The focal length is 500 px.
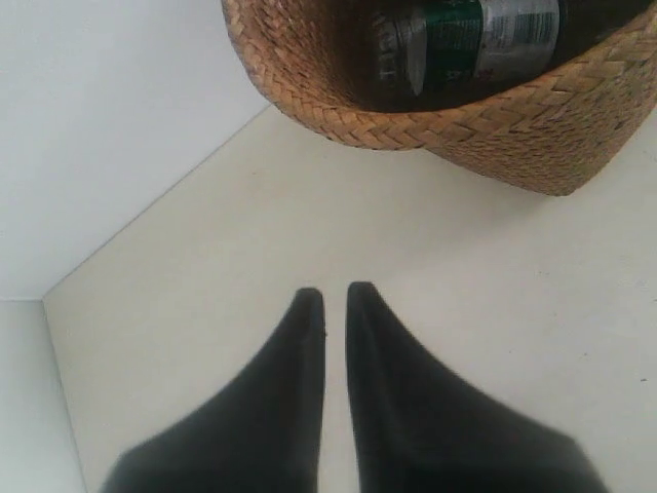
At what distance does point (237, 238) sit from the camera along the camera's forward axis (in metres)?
0.567

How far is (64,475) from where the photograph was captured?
2.016 ft

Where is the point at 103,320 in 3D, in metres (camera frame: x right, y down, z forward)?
(-0.283, 0.123, 0.646)

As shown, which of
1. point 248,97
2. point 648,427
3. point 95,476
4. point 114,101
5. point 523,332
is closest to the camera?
point 648,427

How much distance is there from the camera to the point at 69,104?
44.7 cm

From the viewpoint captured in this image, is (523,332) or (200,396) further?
(200,396)

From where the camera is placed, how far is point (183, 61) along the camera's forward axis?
454mm

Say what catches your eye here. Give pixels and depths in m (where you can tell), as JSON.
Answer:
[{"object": "basket", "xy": [412, 126], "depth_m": 0.173}, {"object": "bottle", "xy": [468, 36]}]

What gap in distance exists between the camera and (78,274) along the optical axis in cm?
68.8

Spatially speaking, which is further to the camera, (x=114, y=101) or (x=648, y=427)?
(x=114, y=101)

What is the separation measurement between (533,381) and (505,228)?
0.123 meters

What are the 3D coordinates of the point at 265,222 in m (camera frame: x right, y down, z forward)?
(-0.067, -0.002, 0.552)

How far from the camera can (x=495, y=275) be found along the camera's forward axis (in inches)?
16.70

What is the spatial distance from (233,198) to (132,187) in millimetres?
121

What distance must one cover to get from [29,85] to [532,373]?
0.462 metres

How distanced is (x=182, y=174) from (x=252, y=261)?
150 millimetres

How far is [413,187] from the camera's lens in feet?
1.563

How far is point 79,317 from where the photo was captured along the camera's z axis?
670mm
